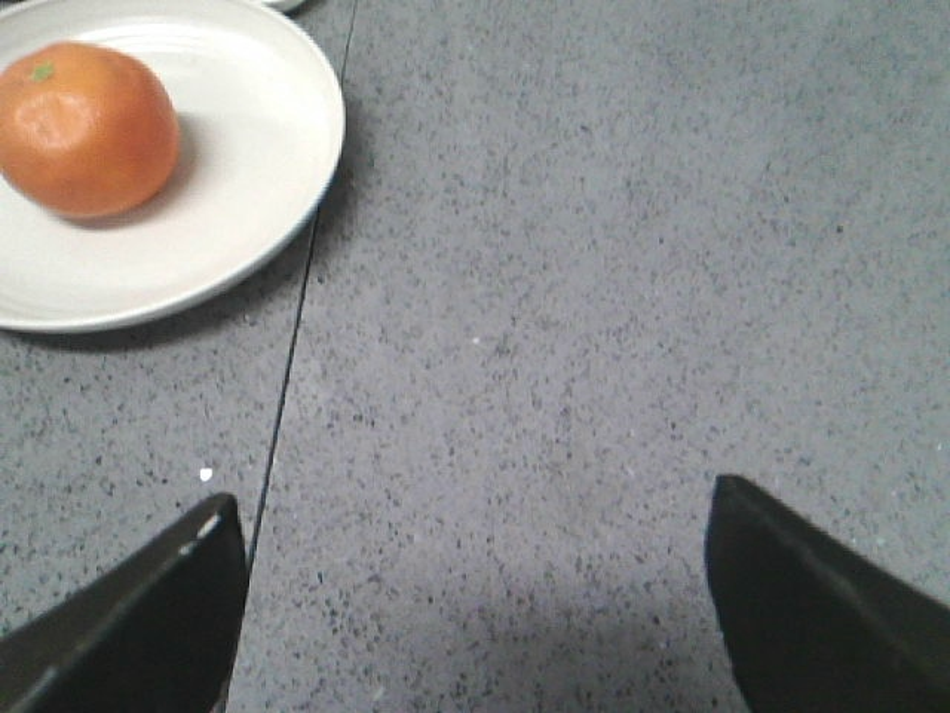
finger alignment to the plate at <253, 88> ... 11 centimetres left, 6 centimetres up
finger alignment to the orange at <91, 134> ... 15 centimetres left, 5 centimetres up
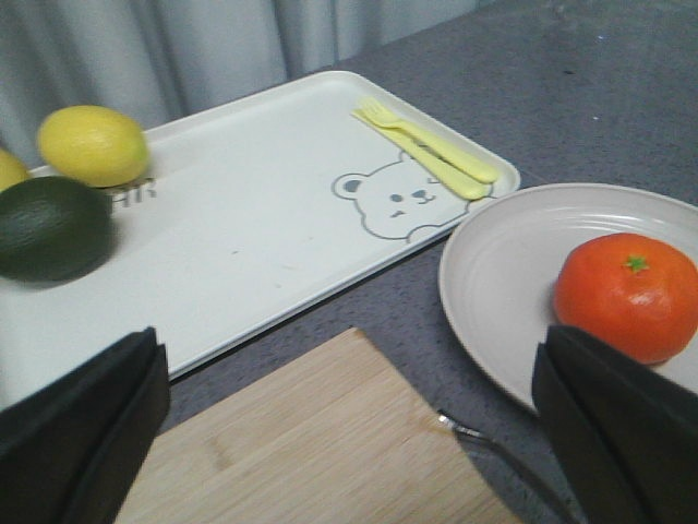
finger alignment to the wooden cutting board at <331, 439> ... 1 centimetre left, 11 centimetres down
